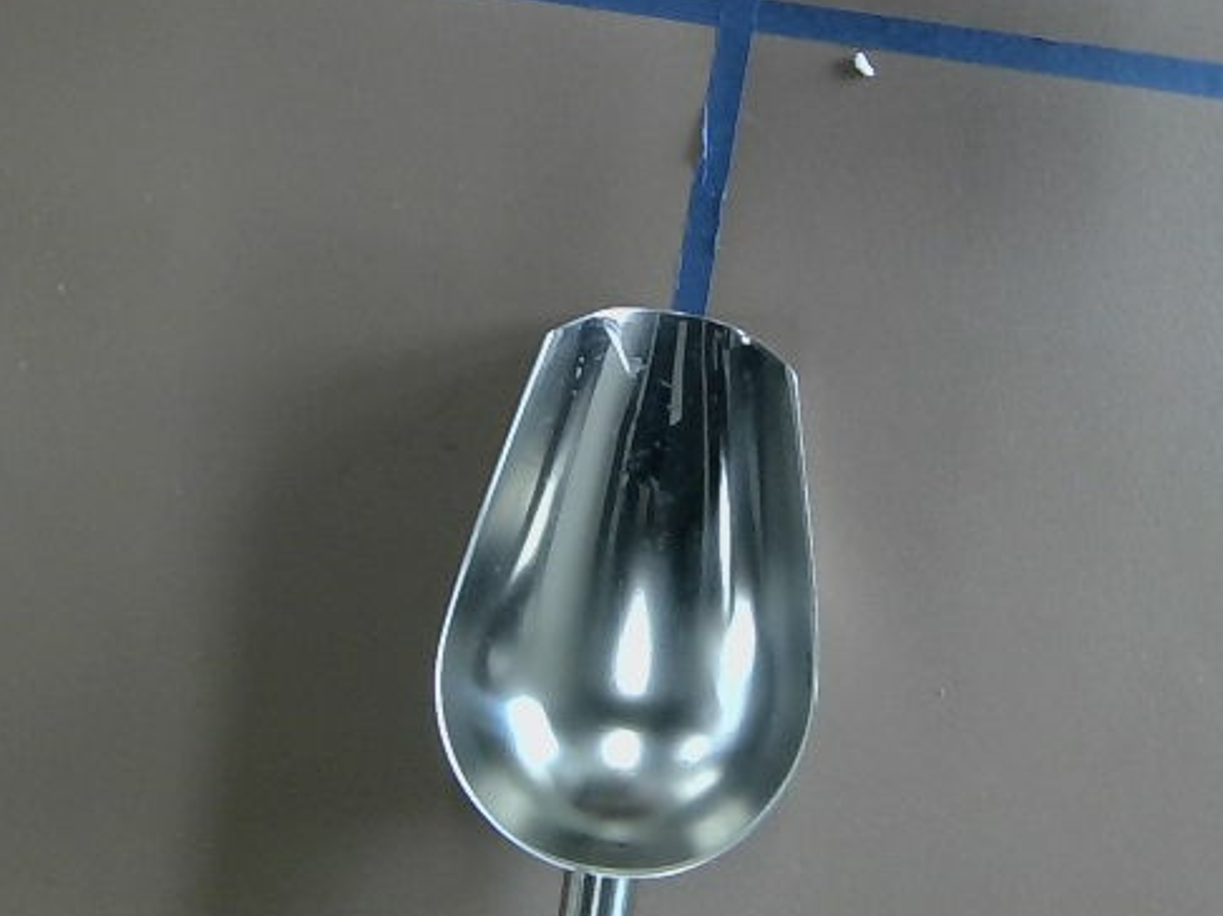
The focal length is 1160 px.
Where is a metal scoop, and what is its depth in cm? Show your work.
Location: (625, 653)
Endpoints: (441, 641), (814, 641)
Apparent size = 814 − 441 = 373 px
Real size ≈ 9.8 cm
Distance from the camera = focal length × real size ÷ apparent size = 1160 × 9.8 ÷ 373 = 30.5 cm
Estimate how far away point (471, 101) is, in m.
0.340
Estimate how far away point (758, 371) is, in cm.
32.4
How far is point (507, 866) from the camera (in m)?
0.339
